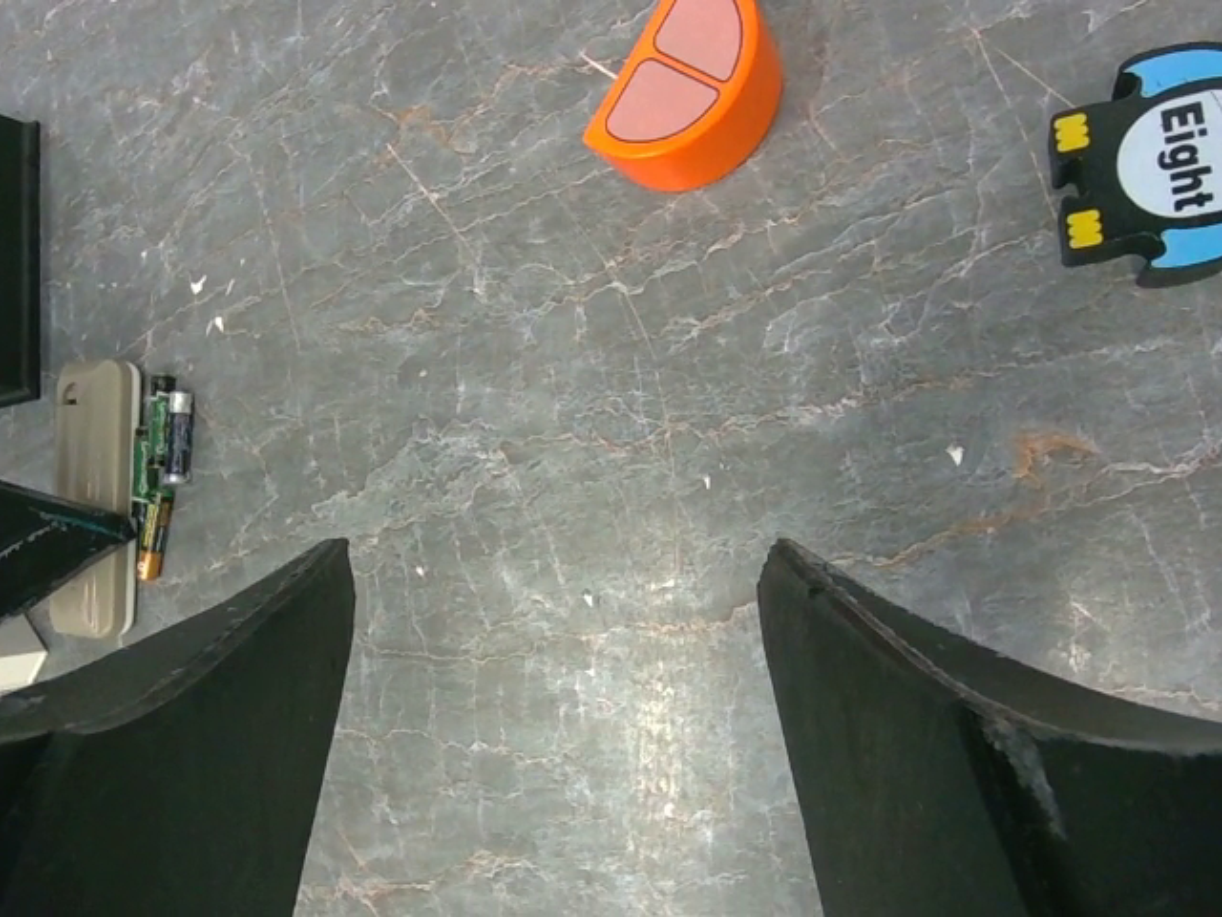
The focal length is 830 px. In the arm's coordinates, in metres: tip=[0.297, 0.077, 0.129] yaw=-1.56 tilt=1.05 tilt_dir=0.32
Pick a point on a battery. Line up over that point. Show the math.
Battery: pixel (178, 438)
Going straight down, the gripper lands at: (746, 543)
Offset right in the image ≈ -0.265 m
Offset up in the image ≈ 0.047 m
Image right, in the arm's axes = (cos(yaw), sin(yaw)) = (cos(-1.56), sin(-1.56)) = (0.011, -1.000)
Image up, in the arm's axes = (-sin(yaw), cos(yaw)) = (1.000, 0.011)
Move = offset right × image right + offset up × image up = -0.265 × (0.011, -1.000) + 0.047 × (1.000, 0.011) = (0.044, 0.266) m
Goal = tip + move = (0.297, 0.077) + (0.044, 0.266) = (0.341, 0.343) m
Distance to move = √(0.044² + 0.266²) = 0.270 m
Already lined up (within 0.02 m)? 0.270 ≥ 0.02, so no
